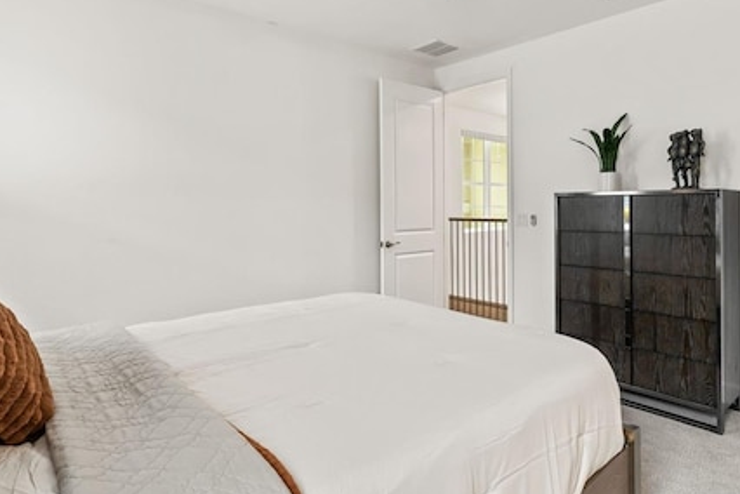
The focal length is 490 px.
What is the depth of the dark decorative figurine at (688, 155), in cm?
303.7
